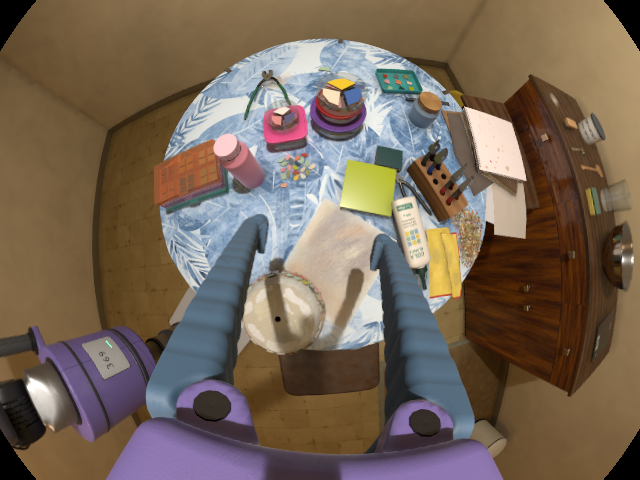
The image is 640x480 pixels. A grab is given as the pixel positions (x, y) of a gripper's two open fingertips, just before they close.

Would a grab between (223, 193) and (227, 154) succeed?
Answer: No

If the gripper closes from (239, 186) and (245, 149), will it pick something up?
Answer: No

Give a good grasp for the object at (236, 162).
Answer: [[218, 164], [245, 141]]

